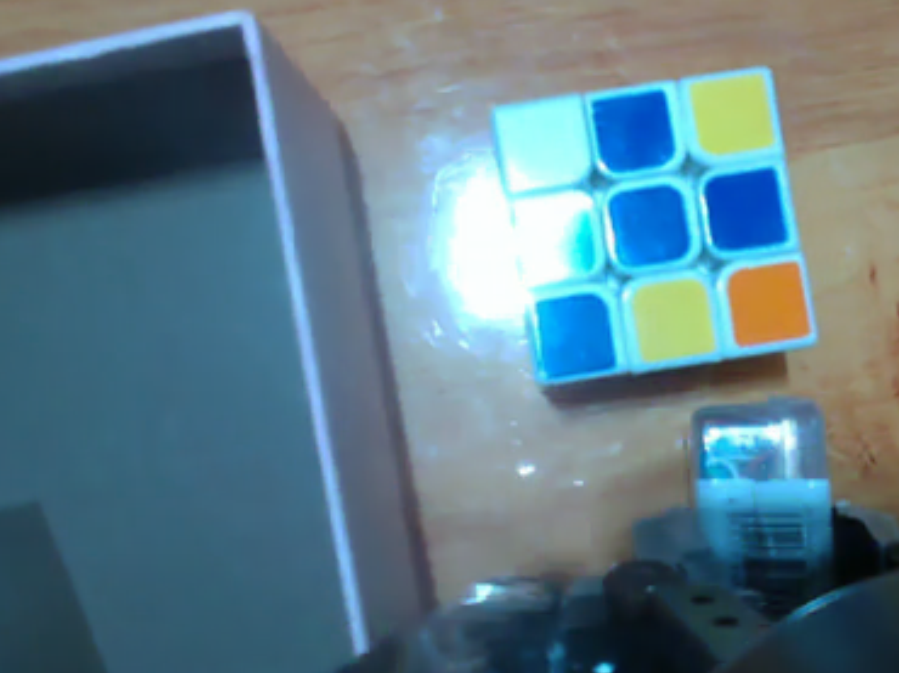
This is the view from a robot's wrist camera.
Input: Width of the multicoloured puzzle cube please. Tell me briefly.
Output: Roughly 5.3 centimeters.
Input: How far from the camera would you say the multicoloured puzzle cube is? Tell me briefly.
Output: About 21.1 centimeters from the camera.
